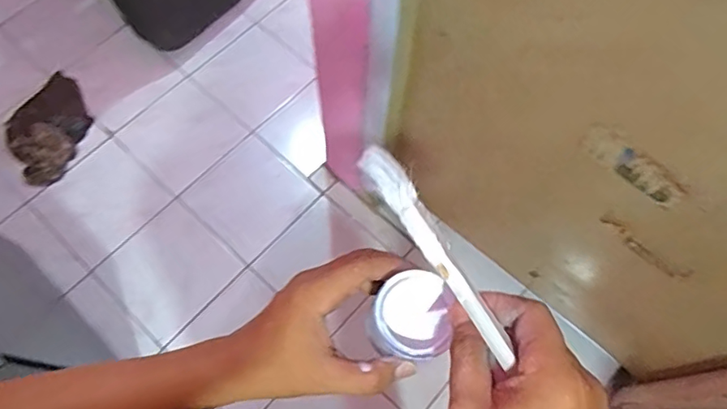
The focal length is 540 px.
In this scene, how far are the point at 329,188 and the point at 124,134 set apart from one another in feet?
2.200

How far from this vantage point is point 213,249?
60.05 inches

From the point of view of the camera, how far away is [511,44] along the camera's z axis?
79.4 cm

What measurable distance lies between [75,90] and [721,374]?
71.69 inches

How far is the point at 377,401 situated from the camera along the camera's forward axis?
1.329 metres

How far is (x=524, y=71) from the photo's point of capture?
815mm

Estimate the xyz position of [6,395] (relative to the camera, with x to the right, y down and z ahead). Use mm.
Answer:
(-258, 138, 386)

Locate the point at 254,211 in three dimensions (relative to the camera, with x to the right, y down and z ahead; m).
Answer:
(-0.320, 0.020, 1.571)

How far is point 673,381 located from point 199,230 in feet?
4.105

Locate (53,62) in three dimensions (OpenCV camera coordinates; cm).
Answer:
(-103.2, -47.3, 177.9)

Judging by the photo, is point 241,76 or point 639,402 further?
point 241,76

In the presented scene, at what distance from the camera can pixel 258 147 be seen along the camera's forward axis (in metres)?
1.614

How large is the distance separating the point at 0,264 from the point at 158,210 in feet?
1.326

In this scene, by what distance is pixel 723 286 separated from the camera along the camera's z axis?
868 mm

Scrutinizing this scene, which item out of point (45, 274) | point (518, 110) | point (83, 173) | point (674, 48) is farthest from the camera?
point (83, 173)

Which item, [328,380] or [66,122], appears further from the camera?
[66,122]

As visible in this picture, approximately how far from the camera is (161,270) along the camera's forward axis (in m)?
1.496

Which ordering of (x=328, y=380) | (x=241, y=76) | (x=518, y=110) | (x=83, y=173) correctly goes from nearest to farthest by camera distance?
(x=328, y=380) < (x=518, y=110) < (x=83, y=173) < (x=241, y=76)

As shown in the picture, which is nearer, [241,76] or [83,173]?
[83,173]

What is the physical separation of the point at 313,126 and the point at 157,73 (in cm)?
61.9

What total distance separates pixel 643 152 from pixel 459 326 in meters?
0.602

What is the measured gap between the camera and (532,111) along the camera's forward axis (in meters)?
0.864

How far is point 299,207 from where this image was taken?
1.583 m
